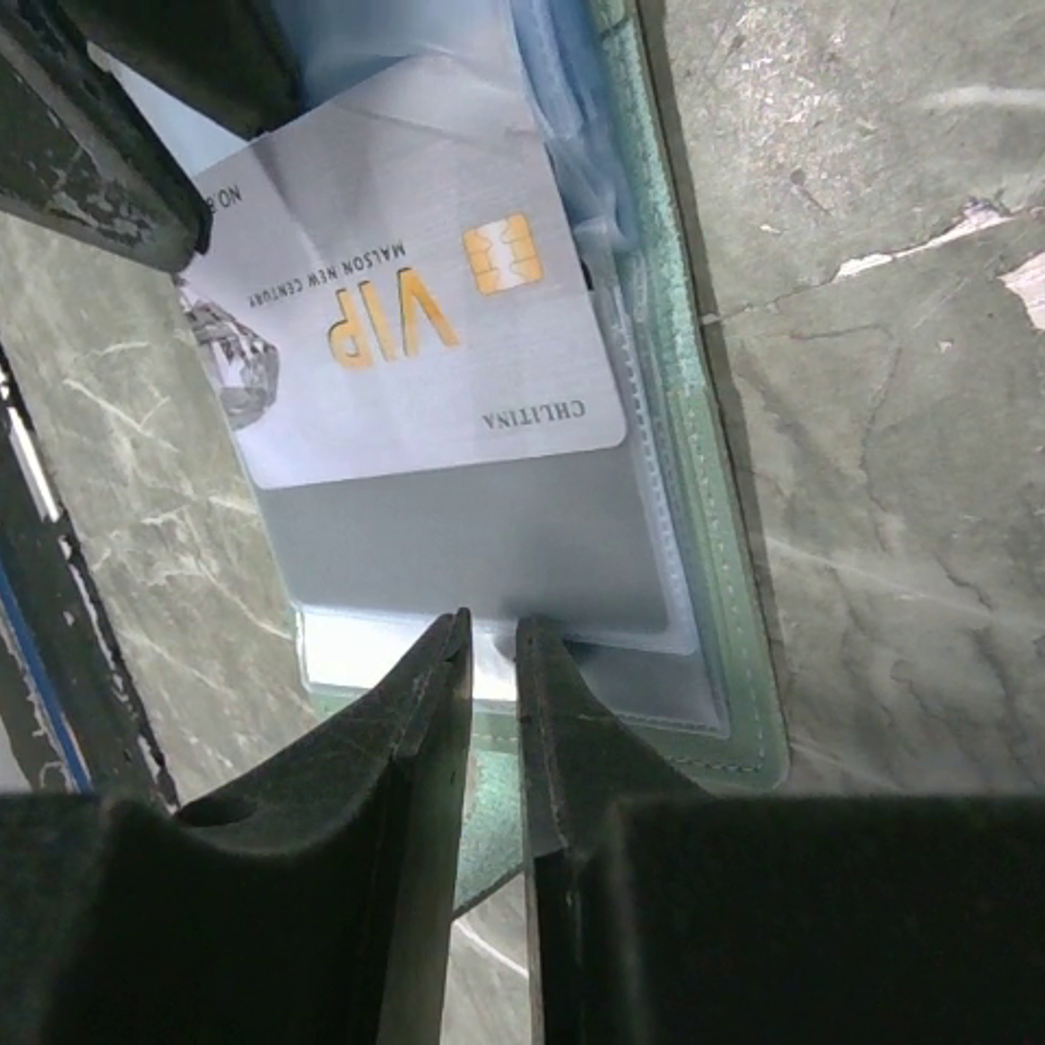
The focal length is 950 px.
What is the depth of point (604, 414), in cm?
12.8
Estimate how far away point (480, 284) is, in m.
0.13
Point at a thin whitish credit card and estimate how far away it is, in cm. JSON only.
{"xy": [386, 294], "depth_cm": 14.2}
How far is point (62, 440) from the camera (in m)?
0.26
